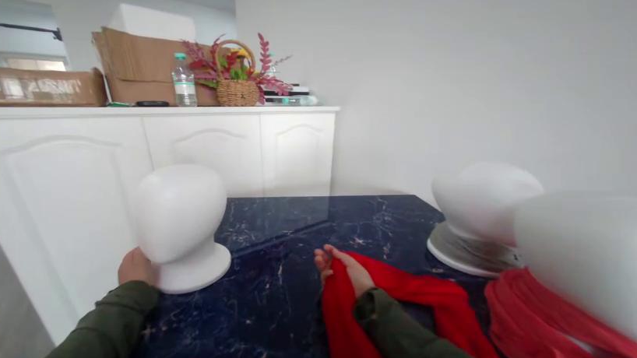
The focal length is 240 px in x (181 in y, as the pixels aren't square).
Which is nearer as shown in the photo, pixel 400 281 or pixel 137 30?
pixel 400 281

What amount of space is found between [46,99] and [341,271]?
0.879 m

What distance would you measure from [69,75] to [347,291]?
893mm

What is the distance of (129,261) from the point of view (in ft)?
1.425

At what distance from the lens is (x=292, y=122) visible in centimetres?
100.6

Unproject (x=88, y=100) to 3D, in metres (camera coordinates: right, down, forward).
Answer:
(-0.633, -0.285, 0.574)

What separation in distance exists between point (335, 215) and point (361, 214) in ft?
0.262

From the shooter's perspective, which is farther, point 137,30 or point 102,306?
point 137,30

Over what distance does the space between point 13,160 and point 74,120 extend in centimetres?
20.4

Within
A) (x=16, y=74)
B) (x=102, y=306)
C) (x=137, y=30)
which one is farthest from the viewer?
(x=137, y=30)

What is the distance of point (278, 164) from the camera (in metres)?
1.068

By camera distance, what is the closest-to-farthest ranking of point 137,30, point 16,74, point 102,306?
point 102,306, point 16,74, point 137,30

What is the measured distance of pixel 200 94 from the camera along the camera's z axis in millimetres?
822

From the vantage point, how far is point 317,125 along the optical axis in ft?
3.634

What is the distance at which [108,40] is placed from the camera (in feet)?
1.902

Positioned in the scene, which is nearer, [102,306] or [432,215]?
[102,306]

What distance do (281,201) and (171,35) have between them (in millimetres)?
825

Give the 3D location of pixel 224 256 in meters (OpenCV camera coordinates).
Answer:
(-0.204, 0.217, 0.522)

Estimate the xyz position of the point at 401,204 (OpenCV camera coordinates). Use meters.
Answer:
(0.280, 0.111, 0.912)

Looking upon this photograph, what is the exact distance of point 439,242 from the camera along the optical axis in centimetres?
61.6

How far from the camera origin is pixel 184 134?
75.2 cm

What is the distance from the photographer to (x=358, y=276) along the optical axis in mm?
412

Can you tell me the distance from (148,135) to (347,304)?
767 millimetres
